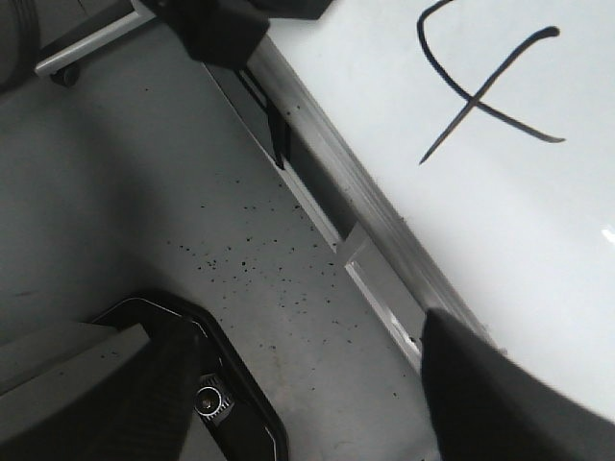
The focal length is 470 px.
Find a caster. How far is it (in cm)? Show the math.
Location: (67, 76)
Endpoints: (56, 83), (80, 70)
Size in the image = sqrt((80 - 56)**2 + (83 - 70)**2) = 27 px
Actual size ~ 6.5 cm
Distance = focal length * actual size / size in the image = 470 * 6.5 / 27 = 113.1 cm
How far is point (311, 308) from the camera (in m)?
1.021
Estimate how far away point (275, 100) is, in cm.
26.6
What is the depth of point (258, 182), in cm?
113.2
